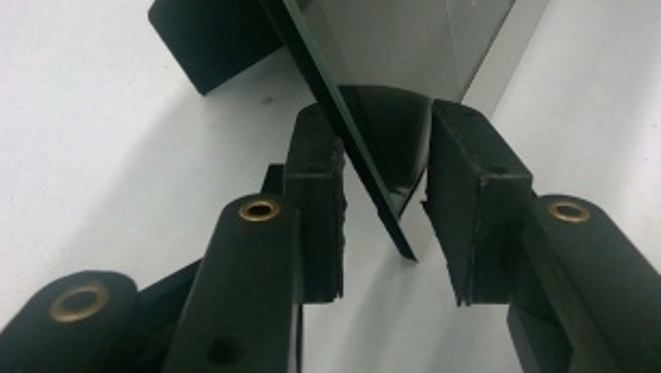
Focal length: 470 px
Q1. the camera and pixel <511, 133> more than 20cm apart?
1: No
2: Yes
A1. 1

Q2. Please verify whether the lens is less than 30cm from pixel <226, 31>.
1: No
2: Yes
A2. 2

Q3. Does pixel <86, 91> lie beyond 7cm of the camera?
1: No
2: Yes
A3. 2

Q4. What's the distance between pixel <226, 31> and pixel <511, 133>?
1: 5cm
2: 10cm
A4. 2

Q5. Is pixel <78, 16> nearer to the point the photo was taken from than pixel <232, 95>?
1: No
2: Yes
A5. 1

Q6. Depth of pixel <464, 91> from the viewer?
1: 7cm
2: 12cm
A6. 2

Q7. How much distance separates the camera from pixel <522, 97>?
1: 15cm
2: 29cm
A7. 1

